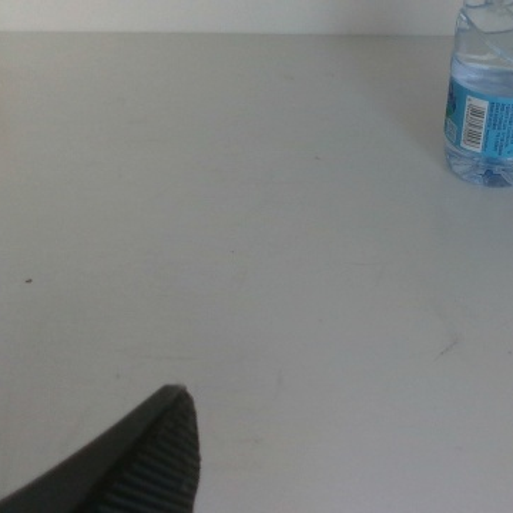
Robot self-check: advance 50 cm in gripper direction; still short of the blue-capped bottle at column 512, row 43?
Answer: no
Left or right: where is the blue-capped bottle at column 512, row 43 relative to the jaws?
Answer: right
